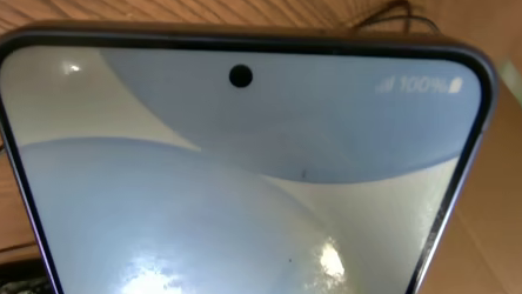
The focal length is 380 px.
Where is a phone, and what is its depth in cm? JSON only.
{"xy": [240, 158], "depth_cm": 6.5}
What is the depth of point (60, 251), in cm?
7.5
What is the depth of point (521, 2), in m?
0.48
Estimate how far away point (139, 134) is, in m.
0.06
